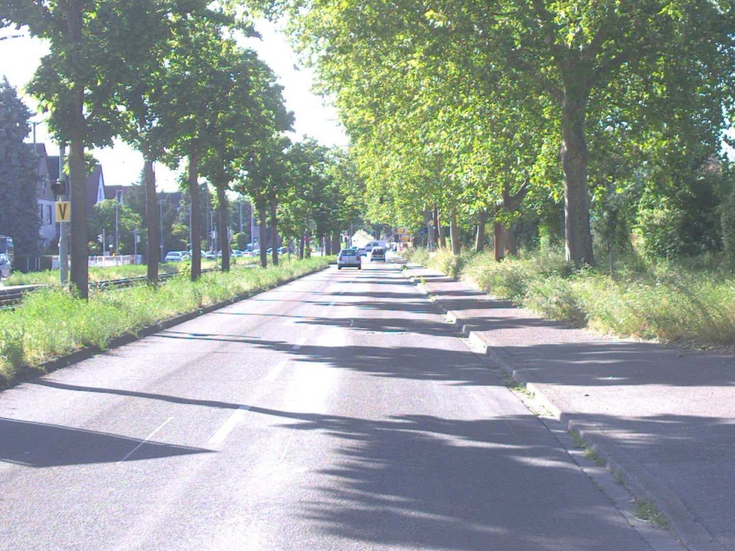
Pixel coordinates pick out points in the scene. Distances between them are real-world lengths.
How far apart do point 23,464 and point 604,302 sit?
16.8m

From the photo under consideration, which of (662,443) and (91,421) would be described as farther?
(91,421)

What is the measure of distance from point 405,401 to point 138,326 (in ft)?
37.1

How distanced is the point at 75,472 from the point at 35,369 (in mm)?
8219

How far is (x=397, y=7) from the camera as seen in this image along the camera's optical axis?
33.1 m

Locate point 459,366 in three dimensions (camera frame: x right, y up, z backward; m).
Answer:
(1.17, -1.14, -21.34)

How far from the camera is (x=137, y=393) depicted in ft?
57.2

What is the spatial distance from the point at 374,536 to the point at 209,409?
711 cm

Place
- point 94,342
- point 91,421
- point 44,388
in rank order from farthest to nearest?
1. point 94,342
2. point 44,388
3. point 91,421

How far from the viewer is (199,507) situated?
9823mm

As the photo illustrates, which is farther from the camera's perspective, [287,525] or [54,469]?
[54,469]

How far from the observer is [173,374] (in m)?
19.7

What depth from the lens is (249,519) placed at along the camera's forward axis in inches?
370

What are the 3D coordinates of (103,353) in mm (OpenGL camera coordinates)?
(-3661, -1078, -23527)

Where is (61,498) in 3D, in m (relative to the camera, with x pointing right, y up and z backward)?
(-1.84, -1.33, -10.24)

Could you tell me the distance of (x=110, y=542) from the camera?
8.63 metres

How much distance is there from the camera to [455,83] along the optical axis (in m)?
40.4

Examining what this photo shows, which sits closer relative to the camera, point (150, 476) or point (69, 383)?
point (150, 476)

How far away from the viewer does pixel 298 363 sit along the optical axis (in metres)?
21.7

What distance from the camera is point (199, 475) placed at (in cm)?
1111

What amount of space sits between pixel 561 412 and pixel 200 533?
6751 millimetres

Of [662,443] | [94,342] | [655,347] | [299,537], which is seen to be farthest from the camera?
[94,342]

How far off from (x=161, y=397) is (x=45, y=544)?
8.19 meters
